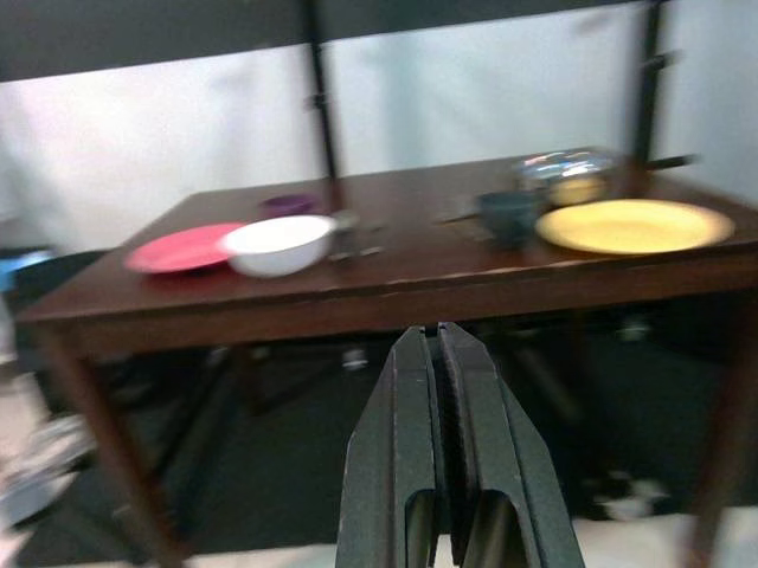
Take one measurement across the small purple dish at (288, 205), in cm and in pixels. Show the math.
Actual size ≈ 8.9 cm
Opposite edges: (262, 208), (318, 202)
Apparent size = √((318 - 262)² + (208 - 202)²) = 56 px
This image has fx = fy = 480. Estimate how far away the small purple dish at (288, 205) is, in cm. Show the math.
Distance from the camera = focal length × actual size / apparent size = 480 × 8.9 / 56 = 76.3 cm
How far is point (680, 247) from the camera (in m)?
0.535
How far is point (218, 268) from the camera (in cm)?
67.6
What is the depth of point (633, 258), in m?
0.534
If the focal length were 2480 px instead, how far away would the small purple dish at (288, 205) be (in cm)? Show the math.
Distance from the camera = focal length × actual size / apparent size = 2480 × 8.9 / 56 = 394.1 cm
